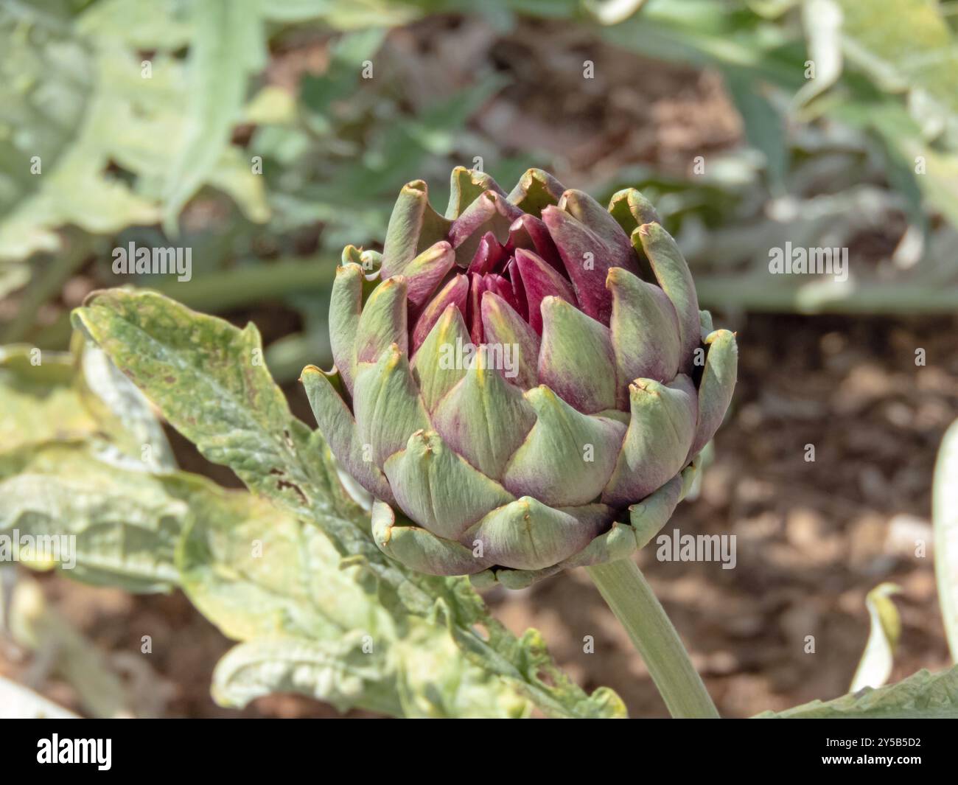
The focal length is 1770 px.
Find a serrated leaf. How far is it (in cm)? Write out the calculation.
Pixel: (300, 474)
Edge pixels: (101, 293), (622, 715)
Apparent size = sqrt((622 - 101)**2 + (715 - 293)**2) = 670 px
Actual size ~ 17.0 cm
Distance = focal length * actual size / apparent size = 1770 * 17.0 / 670 = 44.9 cm
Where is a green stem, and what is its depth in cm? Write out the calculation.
Pixel: (652, 637)
Edge pixels: (609, 562), (702, 716)
Apparent size = sqrt((702 - 609)**2 + (716 - 562)**2) = 180 px
Actual size ~ 4.3 cm
Distance = focal length * actual size / apparent size = 1770 * 4.3 / 180 = 42.3 cm
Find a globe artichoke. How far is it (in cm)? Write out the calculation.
Pixel: (520, 379)
Edge pixels: (386, 551), (651, 206)
Apparent size = sqrt((651 - 386)**2 + (551 - 206)**2) = 435 px
Actual size ~ 9.5 cm
Distance = focal length * actual size / apparent size = 1770 * 9.5 / 435 = 38.7 cm
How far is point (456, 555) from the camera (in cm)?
39.0
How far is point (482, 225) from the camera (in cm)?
40.8
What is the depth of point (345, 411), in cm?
39.9
